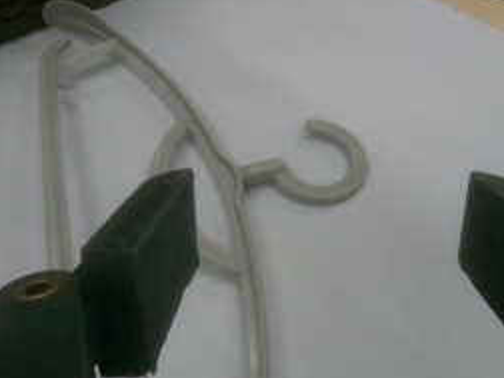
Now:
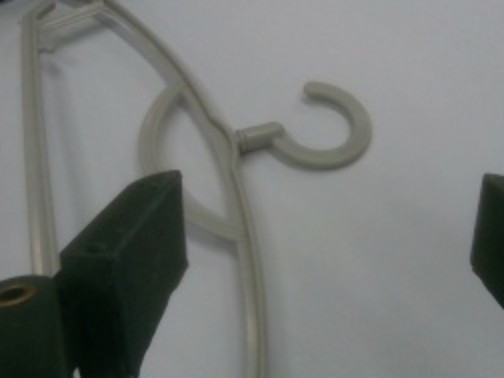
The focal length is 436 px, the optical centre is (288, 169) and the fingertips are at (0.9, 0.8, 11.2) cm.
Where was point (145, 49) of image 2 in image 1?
[155, 85]
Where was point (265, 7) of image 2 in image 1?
[268, 46]
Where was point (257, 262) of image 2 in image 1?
[259, 292]
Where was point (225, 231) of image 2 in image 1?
[229, 262]
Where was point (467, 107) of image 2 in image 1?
[458, 142]
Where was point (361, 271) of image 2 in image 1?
[357, 301]
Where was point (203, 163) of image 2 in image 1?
[209, 196]
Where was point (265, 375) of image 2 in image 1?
out of view
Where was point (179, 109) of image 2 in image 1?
[187, 144]
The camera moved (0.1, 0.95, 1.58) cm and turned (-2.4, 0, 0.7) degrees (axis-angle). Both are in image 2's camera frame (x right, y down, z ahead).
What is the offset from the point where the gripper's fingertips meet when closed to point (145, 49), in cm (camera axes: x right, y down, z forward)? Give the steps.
Same point in image 1: (155, 85)
Lens distortion: small
Without the rotation = (155, 85) rotated by (2.4, 0, -0.7) degrees = (153, 68)
Shift in y = 68 - 49 = 19 px
Pixels from centre = 68 - 169 = -101 px
Depth = (focal length * move down - pixels from centre * move ahead) / shift = (436 * 0.95 - (-101) * 1.58) / 19 = (414.2 - (-159.58)) / 19 = 573.78 / 19 = 30.2 cm
Right of the camera = (x - centre x) * depth / focal length = (145 - 288) * 30.2 / 436 = -9.9 cm
Down from the camera = (y - centre y) * depth / focal length = (49 - 169) * 30.2 / 436 = -8.3 cm
From the fingertips = (right, down, depth) - fingertips = (-9.9, -8.3, 30.2) - (0.9, 0.8, 11.2) = (-10.8, -9.1, 19.0) cm
Between the fingers? no
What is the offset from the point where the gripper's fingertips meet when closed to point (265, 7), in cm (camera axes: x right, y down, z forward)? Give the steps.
Same point in image 1: (268, 46)
Lens distortion: small
Without the rotation = (268, 46) rotated by (2.4, 0, -0.7) degrees = (266, 26)
Shift in y = 26 - 7 = 19 px
Pixels from centre = 26 - 169 = -143 px
Depth = (focal length * move down - pixels from centre * move ahead) / shift = (436 * 0.95 - (-143) * 1.58) / 19 = (414.2 - (-225.94)) / 19 = 640.14 / 19 = 33.7 cm
Right of the camera = (x - centre x) * depth / focal length = (265 - 288) * 33.7 / 436 = -1.8 cm
Down from the camera = (y - centre y) * depth / focal length = (7 - 169) * 33.7 / 436 = -12.5 cm
From the fingertips = (right, down, depth) - fingertips = (-1.8, -12.5, 33.7) - (0.9, 0.8, 11.2) = (-2.7, -13.3, 22.5) cm
Between the fingers? no
